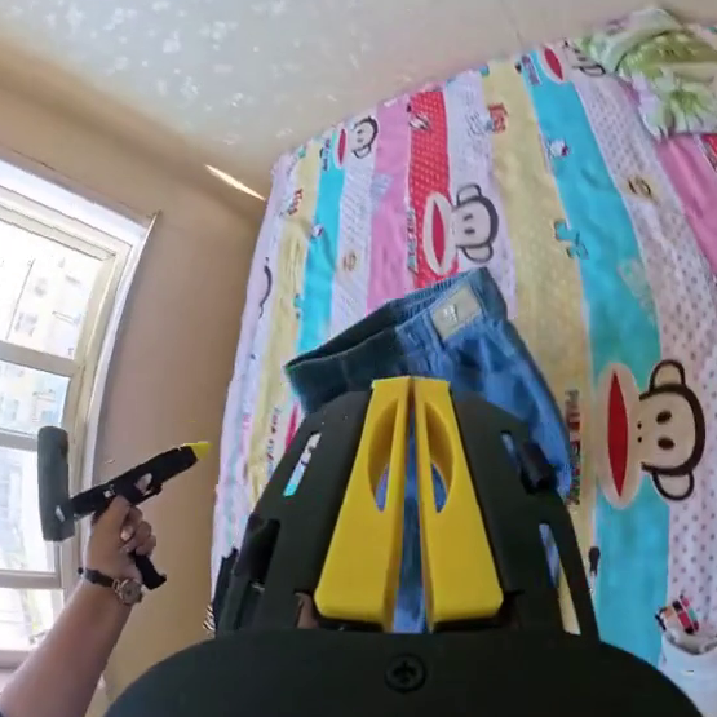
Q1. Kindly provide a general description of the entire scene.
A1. The photograph shows an indoor room in which a colourful striped sheet printed with cartoon monkey faces is spread out, with a blue item of clothing lying on it. A black gripper with yellow fingertips occupies the foreground, while a person's hand at the left holds another black device with a yellow tip. A bright window is set into the plain wall on the left side.

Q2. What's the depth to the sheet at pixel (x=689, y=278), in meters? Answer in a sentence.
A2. The scene depth at the sheet at pixel (x=689, y=278) is 0.444 m.

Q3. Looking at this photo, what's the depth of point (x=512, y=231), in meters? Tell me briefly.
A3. Measured from the camera, point (x=512, y=231) is 0.668 m away.

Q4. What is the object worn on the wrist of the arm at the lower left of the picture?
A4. It is a wristwatch with a dark strap.

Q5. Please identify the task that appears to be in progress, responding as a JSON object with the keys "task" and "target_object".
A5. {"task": "handling a garment with a gripper, possibly to fold or arrange it", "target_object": "blue denim garment"}

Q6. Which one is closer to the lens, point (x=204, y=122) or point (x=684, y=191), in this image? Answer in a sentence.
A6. For point (x=204, y=122) versus point (x=684, y=191), closer to the camera is point (x=684, y=191).

